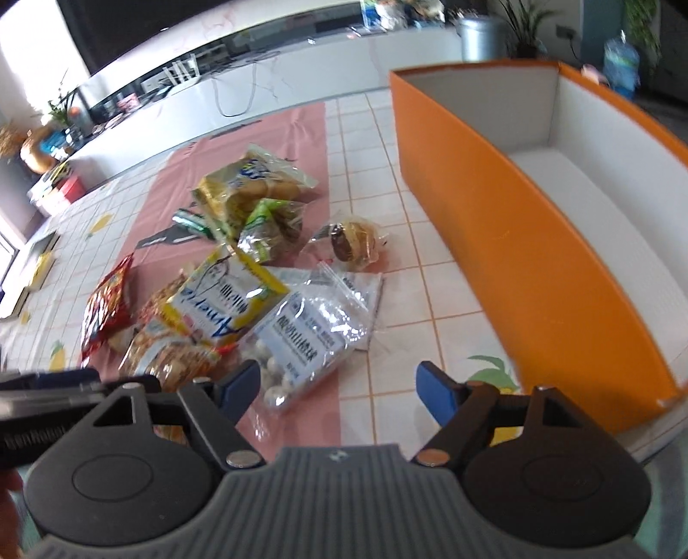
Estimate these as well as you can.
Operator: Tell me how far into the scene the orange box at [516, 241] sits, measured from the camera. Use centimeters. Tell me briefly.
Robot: Depth: 14.7 centimetres.
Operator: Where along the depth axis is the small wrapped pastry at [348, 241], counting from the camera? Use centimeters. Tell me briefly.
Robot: About 24.4 centimetres from the camera.
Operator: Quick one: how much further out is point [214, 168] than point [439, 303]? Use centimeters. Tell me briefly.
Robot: Estimated 19.4 centimetres.
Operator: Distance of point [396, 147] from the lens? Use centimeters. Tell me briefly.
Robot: Maybe 35.9 centimetres.
